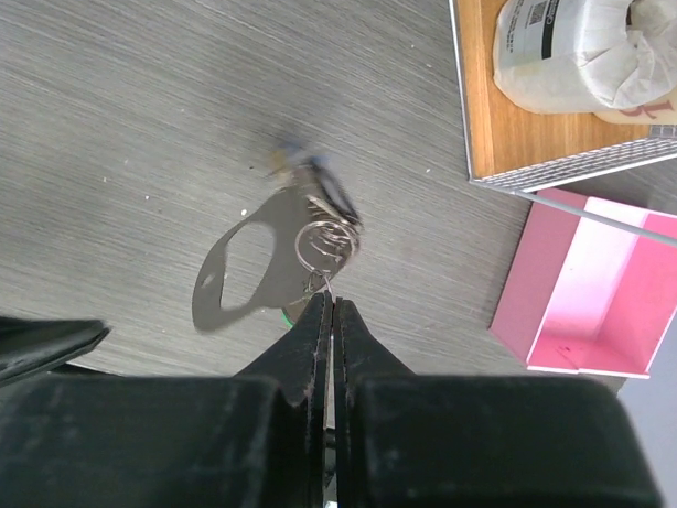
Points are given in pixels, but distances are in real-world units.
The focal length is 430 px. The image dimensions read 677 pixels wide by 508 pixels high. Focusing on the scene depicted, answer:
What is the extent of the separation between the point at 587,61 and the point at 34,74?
388 mm

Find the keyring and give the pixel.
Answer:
[325,237]

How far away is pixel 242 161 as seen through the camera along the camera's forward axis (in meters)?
0.368

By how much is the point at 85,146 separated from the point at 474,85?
1.074 feet

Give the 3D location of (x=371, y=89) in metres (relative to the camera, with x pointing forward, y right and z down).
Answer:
(0.371, 0.028, -0.141)

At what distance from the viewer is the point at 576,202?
37.5 centimetres

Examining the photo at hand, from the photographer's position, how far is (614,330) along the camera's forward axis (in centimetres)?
48.0

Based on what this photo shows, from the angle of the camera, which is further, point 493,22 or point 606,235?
point 606,235

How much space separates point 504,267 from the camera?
451mm

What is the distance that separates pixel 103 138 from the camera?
0.341 metres

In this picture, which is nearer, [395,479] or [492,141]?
[395,479]

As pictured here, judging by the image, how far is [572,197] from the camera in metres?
0.380

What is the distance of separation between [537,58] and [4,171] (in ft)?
1.351

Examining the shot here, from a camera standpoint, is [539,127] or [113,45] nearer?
[113,45]

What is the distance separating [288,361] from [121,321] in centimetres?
35.5

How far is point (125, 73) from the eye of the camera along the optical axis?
1.084 feet

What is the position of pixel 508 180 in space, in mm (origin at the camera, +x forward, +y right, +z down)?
(404, 160, -69)

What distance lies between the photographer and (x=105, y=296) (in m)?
0.379
